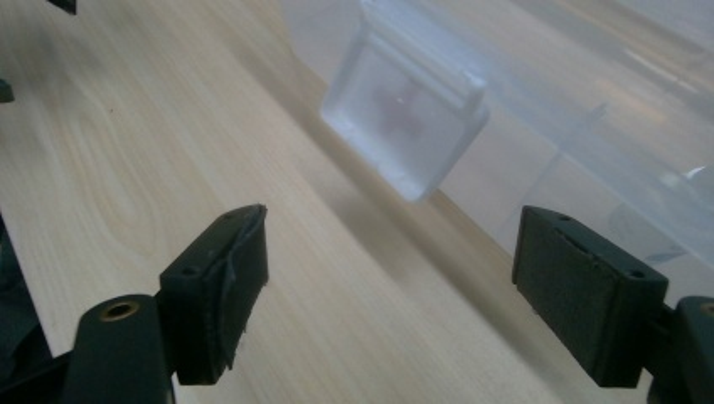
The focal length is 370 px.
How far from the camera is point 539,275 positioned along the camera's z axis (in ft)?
0.295

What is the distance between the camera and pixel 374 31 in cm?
14.5

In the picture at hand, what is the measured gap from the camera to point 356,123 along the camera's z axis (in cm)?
17.2

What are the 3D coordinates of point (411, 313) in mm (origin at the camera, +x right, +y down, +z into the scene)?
(28, 57, 186)

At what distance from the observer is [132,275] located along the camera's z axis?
7.97 inches

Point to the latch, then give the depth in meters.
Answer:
(408, 118), 0.156 meters

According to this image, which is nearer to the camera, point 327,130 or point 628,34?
point 327,130

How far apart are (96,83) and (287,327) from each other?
23.3 centimetres

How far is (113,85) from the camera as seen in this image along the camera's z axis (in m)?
0.266

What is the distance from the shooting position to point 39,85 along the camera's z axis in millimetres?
270

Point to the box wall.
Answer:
(591, 142)

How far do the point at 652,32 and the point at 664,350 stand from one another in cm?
29.5

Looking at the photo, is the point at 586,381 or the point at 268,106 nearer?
the point at 586,381

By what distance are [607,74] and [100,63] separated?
1.209 feet

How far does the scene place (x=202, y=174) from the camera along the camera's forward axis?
229 mm

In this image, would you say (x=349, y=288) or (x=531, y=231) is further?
(x=349, y=288)

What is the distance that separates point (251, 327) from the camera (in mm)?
186

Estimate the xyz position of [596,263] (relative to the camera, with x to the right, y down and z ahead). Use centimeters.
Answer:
(4.7, 1.2, 7.1)

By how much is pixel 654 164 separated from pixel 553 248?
0.623 ft
